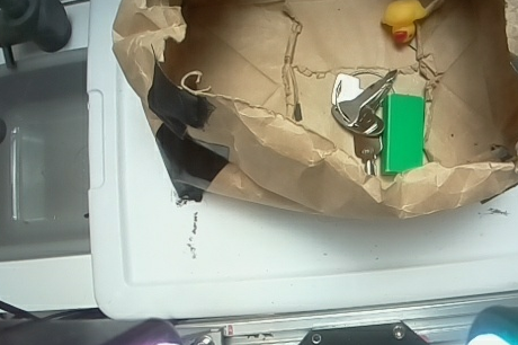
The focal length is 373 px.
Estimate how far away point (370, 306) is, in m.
0.288
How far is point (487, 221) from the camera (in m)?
0.290
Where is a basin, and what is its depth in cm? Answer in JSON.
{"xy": [49, 166], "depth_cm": 31.7}
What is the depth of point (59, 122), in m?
0.319
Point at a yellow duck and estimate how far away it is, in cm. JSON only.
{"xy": [401, 17], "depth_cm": 28.1}
